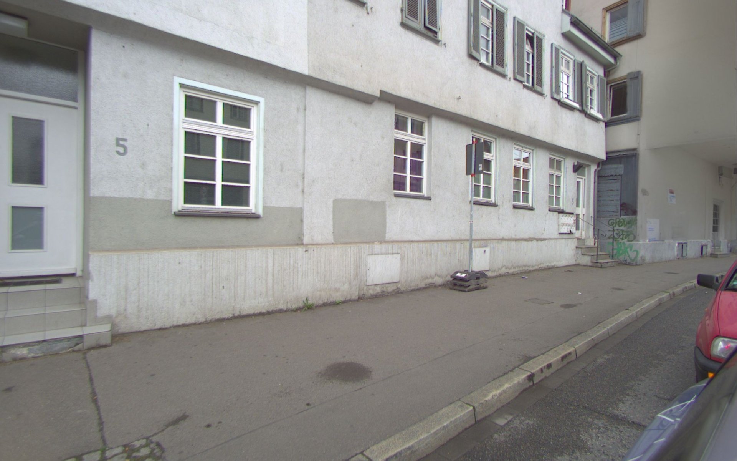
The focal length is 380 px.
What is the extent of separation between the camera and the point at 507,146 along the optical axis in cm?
995

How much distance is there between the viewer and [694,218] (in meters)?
15.1

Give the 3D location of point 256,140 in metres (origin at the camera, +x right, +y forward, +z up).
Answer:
(-1.58, 5.64, 1.22)

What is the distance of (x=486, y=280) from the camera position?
26.1 ft

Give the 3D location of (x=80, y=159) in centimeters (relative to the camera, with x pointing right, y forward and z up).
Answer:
(-357, 481, 81)

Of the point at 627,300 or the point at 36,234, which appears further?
the point at 627,300

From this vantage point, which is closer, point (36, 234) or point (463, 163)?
point (36, 234)

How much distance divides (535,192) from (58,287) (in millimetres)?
10855

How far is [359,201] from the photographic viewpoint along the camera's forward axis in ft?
22.0

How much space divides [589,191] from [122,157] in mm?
14217

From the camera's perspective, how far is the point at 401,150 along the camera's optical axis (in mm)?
7928

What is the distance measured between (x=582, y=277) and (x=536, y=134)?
3808 millimetres

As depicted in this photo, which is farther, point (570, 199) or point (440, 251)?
point (570, 199)

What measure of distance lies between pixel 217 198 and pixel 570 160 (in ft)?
37.0

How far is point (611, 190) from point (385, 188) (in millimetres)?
11244

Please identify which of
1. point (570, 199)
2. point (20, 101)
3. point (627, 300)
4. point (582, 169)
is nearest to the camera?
point (20, 101)

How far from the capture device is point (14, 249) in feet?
15.1

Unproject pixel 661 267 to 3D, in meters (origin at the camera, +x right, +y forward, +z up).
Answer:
(9.39, 12.00, -1.26)

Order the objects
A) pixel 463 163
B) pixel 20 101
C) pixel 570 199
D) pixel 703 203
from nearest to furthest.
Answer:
1. pixel 20 101
2. pixel 463 163
3. pixel 570 199
4. pixel 703 203

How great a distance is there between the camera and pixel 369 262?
6.76 metres

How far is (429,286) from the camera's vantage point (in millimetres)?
7820

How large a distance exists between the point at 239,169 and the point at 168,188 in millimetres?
1017

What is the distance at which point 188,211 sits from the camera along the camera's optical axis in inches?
196
